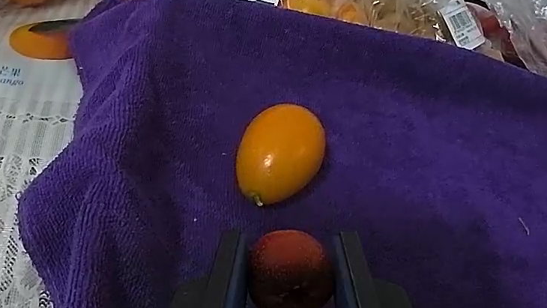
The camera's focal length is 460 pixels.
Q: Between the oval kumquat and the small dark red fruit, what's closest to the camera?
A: the small dark red fruit
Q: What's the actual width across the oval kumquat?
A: 3 cm
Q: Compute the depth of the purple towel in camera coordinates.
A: 25 cm
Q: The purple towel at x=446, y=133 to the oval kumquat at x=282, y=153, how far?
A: 12 cm
